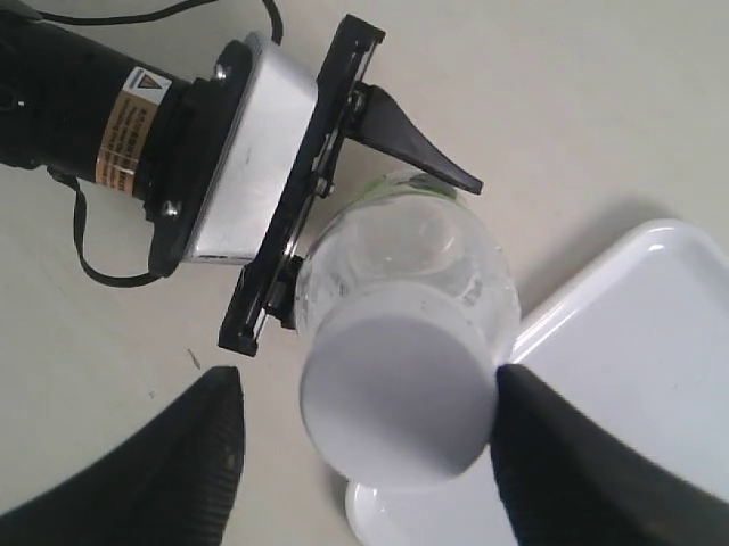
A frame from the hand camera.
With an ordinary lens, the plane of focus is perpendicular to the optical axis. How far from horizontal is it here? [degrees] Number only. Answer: 3
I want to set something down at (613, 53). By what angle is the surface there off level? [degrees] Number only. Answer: 0
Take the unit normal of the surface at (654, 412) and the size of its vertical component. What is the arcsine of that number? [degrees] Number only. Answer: 89
